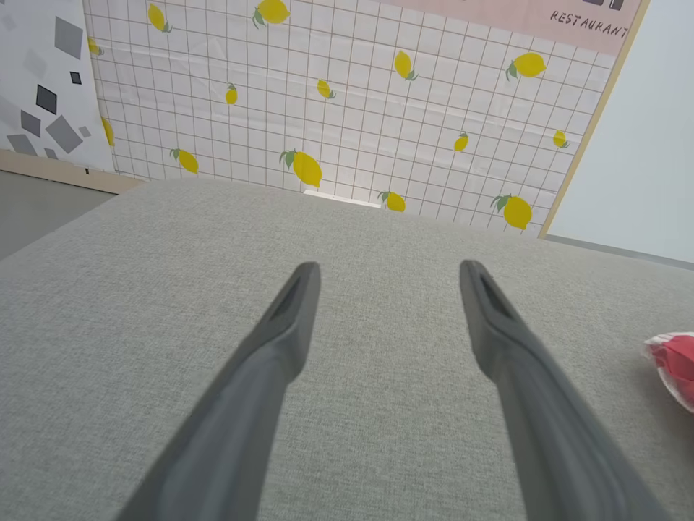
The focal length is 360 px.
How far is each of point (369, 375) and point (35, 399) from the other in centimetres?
18.9

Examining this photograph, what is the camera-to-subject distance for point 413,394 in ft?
0.729

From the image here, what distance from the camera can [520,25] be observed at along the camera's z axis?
2.267 feet

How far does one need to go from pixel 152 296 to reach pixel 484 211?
0.847 metres

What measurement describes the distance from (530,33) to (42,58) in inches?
46.41

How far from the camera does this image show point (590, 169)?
3.180ft

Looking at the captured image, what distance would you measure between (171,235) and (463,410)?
0.297 m

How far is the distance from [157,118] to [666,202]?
149.0cm

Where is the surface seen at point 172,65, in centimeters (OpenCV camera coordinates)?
(-42.2, -47.3, 85.5)

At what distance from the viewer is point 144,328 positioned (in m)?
0.248

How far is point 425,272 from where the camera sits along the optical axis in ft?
1.079

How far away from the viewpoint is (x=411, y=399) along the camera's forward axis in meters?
0.220

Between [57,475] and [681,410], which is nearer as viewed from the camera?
[57,475]

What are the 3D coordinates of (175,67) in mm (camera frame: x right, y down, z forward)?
(-415, -468, 856)

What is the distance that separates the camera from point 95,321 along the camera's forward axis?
250mm

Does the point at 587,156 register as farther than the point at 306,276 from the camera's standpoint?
Yes

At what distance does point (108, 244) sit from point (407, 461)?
1.018 ft

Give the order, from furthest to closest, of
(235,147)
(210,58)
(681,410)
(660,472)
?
(235,147)
(210,58)
(681,410)
(660,472)

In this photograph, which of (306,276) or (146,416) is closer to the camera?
(306,276)

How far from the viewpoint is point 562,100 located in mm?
749

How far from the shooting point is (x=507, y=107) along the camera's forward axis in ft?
2.554

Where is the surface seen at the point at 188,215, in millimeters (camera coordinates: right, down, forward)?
(-166, -48, 381)

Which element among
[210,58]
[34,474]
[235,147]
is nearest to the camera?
[34,474]
